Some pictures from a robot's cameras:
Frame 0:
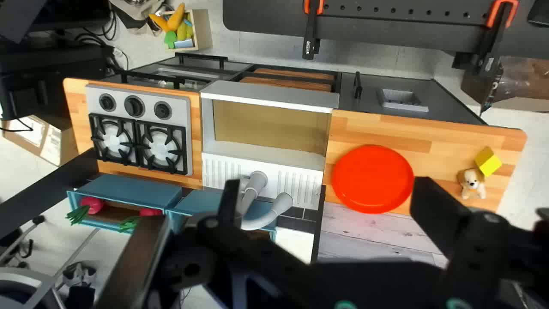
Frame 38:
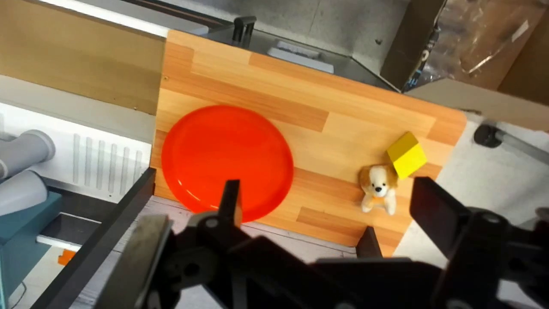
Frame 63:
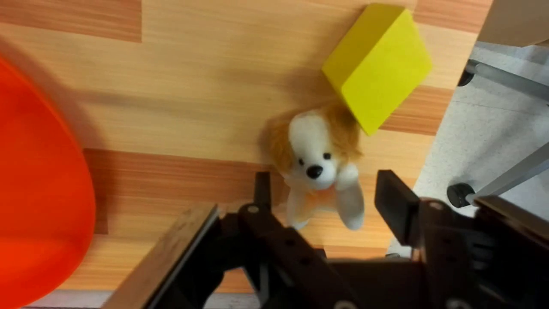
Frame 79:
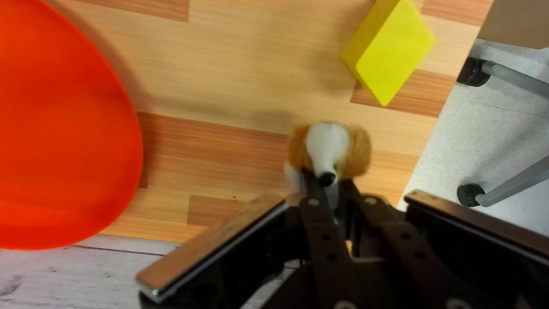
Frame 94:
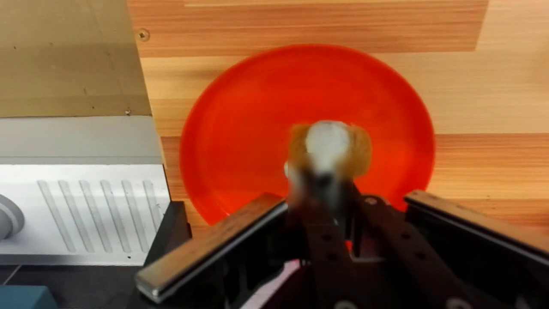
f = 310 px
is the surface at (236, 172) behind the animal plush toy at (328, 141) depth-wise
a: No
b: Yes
b
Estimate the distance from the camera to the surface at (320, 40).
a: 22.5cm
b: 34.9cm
a
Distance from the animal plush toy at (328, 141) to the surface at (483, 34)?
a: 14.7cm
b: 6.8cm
a
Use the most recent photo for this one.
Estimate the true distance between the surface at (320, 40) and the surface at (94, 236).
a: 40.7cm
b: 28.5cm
b
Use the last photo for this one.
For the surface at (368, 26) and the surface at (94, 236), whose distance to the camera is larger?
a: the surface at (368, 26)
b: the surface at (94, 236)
b
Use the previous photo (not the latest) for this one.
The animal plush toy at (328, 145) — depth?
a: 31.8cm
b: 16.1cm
b
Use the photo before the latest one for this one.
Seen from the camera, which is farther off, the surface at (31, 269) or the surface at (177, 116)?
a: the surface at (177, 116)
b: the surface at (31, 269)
b
